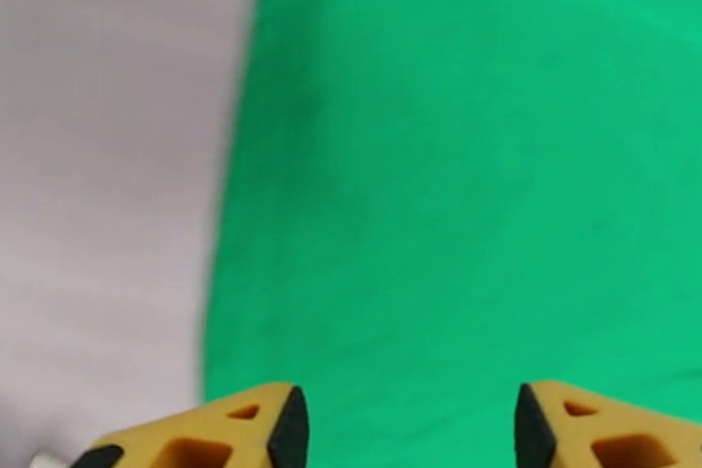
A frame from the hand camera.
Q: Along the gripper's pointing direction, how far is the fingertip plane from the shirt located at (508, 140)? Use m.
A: Roughly 0.212 m ahead of the tips.
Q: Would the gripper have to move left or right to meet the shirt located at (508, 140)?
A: Right, judging by the image.
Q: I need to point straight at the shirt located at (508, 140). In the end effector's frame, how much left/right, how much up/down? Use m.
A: Move the gripper 0.064 m to the right and 0.048 m down.
